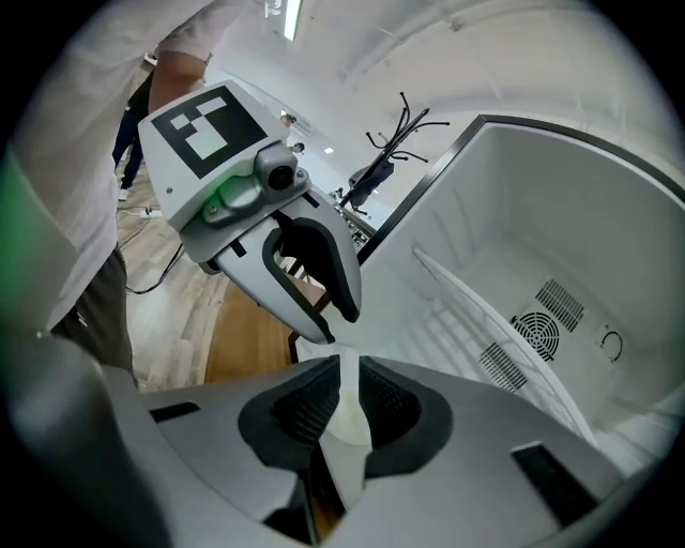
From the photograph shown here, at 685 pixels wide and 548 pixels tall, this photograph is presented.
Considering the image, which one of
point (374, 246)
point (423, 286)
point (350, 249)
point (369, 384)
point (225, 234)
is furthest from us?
point (423, 286)

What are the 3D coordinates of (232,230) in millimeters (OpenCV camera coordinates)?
(-86, -35, 108)

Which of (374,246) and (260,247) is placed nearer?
(260,247)

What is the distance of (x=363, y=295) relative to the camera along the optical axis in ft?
0.74

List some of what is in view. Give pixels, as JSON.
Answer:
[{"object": "fan vent", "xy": [536, 335]}]

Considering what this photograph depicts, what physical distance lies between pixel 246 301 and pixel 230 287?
0.162 ft

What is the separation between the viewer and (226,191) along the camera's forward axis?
10.0 centimetres

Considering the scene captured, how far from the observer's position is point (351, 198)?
82.2 cm

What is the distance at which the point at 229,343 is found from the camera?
21.6 cm

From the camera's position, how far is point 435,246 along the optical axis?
0.21 metres

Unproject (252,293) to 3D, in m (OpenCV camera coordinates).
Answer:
(-0.069, 0.014, 0.112)

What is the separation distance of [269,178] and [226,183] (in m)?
0.04

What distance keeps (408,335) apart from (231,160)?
403mm

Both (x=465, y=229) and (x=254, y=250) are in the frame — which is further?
(x=465, y=229)

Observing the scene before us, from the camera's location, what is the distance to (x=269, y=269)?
0.383 ft

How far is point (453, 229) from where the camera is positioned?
0.21 metres

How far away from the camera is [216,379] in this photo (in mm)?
162

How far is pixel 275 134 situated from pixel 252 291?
0.415 feet
